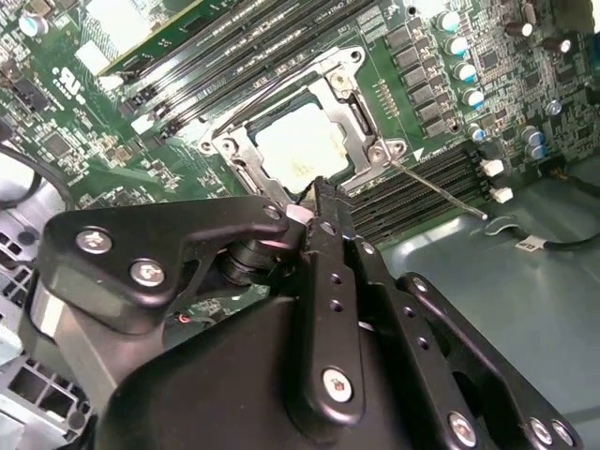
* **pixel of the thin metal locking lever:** column 439, row 191
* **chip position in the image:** column 298, row 144
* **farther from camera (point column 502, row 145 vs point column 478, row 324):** Point column 502, row 145.
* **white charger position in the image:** Not visible.
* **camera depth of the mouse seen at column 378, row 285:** Not in view.
